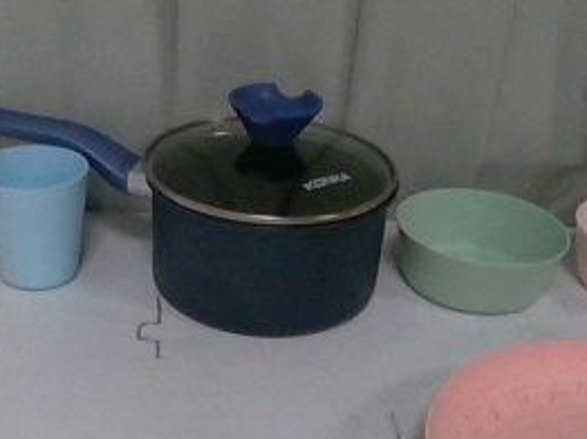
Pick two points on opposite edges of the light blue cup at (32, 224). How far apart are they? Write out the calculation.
Real size: about 10.3 cm
Endpoints: (32, 146), (32, 290)
Size in pixels = 290 - 146 = 144 px
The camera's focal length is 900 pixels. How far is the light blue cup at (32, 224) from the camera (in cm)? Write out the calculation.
Depth = focal length * real size / size in pixels = 900 * 10.3 / 144 = 64.4 cm
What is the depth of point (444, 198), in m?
0.680
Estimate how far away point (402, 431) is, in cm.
50.6
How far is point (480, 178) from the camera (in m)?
0.700
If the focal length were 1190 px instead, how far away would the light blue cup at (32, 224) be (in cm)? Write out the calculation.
Depth = focal length * real size / size in pixels = 1190 * 10.3 / 144 = 85.1 cm
